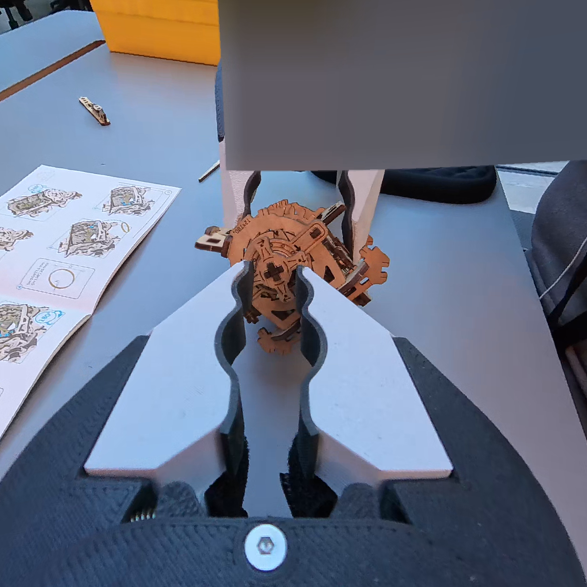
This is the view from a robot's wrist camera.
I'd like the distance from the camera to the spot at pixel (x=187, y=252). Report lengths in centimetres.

27.4

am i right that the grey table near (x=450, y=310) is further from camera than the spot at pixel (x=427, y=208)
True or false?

false

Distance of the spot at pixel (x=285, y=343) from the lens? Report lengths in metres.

0.180

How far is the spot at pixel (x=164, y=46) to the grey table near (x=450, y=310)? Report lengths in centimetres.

56.1

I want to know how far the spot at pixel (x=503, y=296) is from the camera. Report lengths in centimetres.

26.7

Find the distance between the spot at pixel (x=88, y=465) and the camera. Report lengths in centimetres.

6.2

